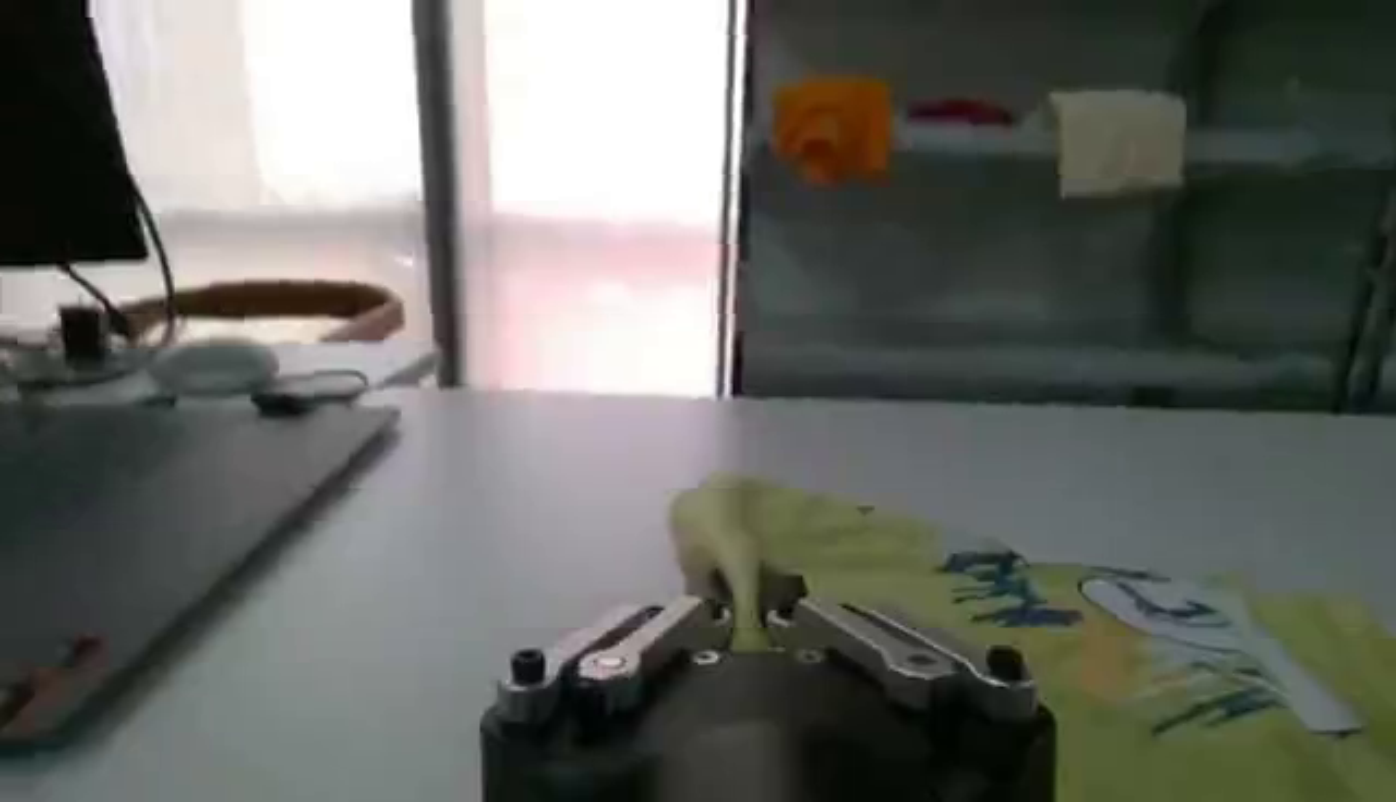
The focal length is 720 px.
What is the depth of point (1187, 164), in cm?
114.4
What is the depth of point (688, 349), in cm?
179.5
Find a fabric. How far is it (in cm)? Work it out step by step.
Position in the image: (1122, 129)
Edges: (1059, 145), (1185, 137)
Size in pixels = √((1185 - 1059)² + (145 - 137)²) = 126 px
True size ≈ 19.8 cm
Distance = focal length × true size / size in pixels = 720 × 19.8 / 126 = 113.1 cm
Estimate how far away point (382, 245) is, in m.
1.79
